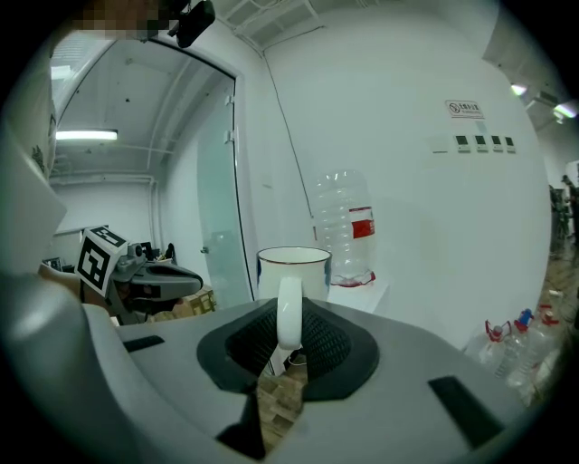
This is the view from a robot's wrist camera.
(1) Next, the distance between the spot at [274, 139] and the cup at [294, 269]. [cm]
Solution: 104.7 centimetres
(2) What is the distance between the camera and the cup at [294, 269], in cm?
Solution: 10.8 centimetres
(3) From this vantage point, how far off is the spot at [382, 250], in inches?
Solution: 24.4 inches
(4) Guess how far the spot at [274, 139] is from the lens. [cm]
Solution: 88.2 centimetres
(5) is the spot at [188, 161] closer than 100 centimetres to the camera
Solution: No
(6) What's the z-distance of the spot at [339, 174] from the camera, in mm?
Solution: 435 millimetres
